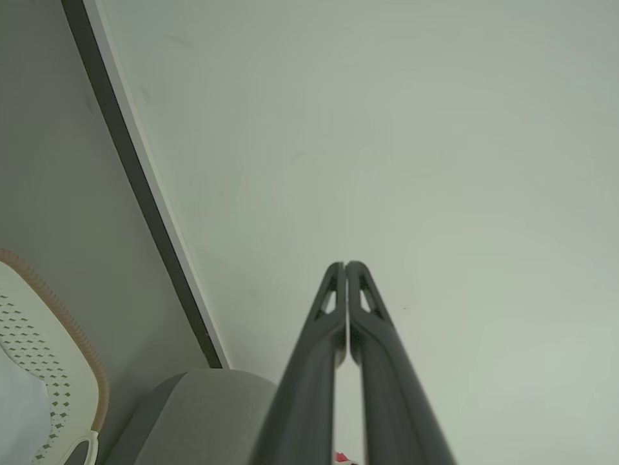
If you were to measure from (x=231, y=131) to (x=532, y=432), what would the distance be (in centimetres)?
133.7

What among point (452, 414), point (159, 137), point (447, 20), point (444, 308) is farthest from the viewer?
point (452, 414)

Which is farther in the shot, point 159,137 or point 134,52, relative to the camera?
point 159,137

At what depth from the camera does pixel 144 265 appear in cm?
75.7

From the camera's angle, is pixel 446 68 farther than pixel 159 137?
No

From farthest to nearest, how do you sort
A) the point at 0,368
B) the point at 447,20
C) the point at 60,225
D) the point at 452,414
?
the point at 452,414 > the point at 60,225 > the point at 447,20 > the point at 0,368

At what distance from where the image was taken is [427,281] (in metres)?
0.742

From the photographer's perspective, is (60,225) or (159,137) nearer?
(60,225)

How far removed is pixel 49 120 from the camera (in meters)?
0.544

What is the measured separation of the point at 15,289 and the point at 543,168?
83.7 cm

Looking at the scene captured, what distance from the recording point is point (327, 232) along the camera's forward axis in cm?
71.7

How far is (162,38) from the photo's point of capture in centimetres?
57.6

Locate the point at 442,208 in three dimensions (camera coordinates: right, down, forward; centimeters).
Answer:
(28.5, -5.1, 65.0)

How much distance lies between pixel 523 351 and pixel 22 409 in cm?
105.5

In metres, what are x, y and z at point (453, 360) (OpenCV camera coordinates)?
(0.419, 0.370, 0.857)

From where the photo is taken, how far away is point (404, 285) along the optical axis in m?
0.758

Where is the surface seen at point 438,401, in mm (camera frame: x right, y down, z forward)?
(412, 539, 938)

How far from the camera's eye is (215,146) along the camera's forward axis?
659 millimetres

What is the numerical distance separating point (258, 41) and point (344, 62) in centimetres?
15.1

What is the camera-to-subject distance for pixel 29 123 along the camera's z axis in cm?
51.2

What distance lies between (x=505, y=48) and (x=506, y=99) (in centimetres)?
8.2

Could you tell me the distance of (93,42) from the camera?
1.933ft

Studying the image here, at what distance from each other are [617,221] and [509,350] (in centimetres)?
42.5
